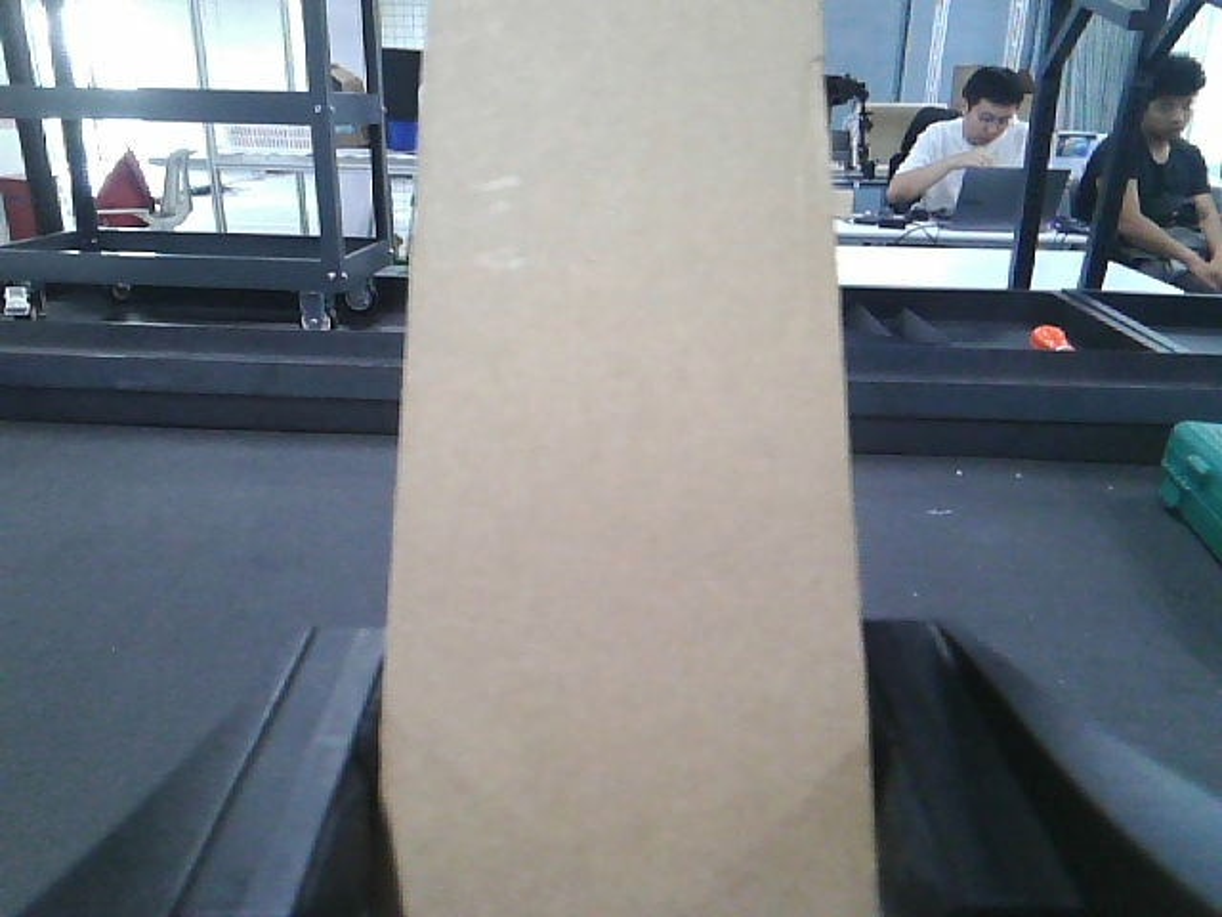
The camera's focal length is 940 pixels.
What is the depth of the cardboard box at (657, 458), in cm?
9.4
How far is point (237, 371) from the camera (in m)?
1.00
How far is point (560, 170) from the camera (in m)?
0.10
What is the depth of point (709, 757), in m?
0.09
